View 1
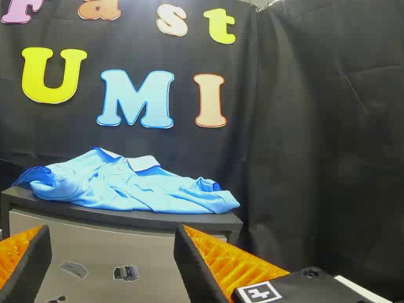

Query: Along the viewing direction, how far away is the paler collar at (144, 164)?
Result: Roughly 601 millimeters.
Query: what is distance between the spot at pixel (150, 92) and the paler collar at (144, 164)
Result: Roughly 665 millimeters.
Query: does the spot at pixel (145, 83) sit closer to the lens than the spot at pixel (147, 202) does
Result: No.
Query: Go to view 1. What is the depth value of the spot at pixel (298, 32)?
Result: Roughly 1080 millimeters.
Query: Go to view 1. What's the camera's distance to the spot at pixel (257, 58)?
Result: Roughly 1297 millimeters.
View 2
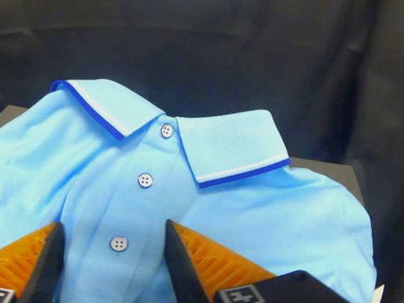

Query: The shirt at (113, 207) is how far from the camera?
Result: Roughly 148 millimeters.
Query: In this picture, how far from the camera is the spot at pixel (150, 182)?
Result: Roughly 166 millimeters.
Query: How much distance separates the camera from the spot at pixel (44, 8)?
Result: Roughly 491 millimeters.
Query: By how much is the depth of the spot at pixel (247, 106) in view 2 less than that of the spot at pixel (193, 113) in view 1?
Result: 408 millimeters.
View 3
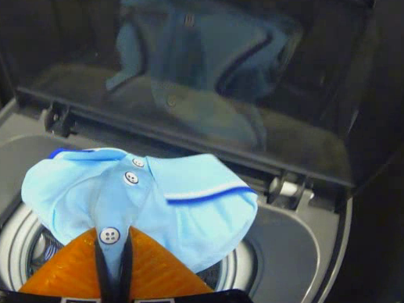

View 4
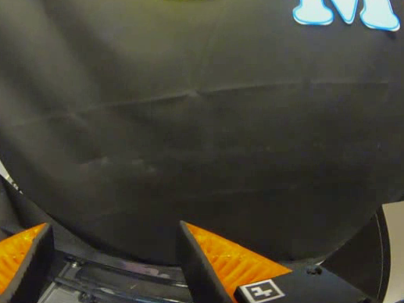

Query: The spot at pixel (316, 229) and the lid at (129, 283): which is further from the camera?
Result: The spot at pixel (316, 229).
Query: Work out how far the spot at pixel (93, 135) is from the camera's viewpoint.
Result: Roughly 647 millimeters.
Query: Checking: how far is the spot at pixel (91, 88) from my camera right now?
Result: Roughly 578 millimeters.
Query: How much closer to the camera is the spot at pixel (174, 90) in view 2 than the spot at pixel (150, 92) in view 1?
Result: 408 millimeters.
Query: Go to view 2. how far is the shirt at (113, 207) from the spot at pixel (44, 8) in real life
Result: Roughly 690 millimeters.
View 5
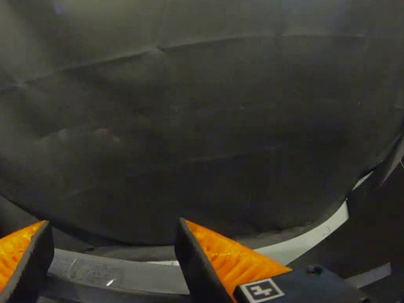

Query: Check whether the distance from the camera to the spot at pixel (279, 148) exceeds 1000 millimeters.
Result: No.
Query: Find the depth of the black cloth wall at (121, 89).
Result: Roughly 561 millimeters.
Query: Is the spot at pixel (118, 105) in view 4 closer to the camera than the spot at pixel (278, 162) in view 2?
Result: No.
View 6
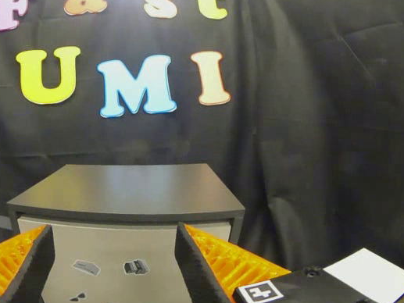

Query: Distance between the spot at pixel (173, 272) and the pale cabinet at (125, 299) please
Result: Roughly 114 millimeters.
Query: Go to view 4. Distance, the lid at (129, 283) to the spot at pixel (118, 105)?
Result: Roughly 482 millimeters.
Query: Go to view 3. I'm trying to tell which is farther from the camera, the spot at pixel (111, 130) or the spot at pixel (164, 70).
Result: The spot at pixel (111, 130).
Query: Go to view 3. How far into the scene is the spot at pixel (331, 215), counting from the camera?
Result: Roughly 224 millimeters.
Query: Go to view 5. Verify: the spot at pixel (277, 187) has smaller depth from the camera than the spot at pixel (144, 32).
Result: No.
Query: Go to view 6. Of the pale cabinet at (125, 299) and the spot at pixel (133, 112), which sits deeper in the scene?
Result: The spot at pixel (133, 112).
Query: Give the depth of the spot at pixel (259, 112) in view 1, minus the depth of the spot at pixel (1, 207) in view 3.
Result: 1041 millimeters.
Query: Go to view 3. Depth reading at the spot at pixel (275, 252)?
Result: Roughly 232 millimeters.
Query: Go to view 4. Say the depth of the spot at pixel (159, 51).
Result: Roughly 566 millimeters.
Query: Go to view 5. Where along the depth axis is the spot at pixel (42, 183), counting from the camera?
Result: Roughly 626 millimeters.
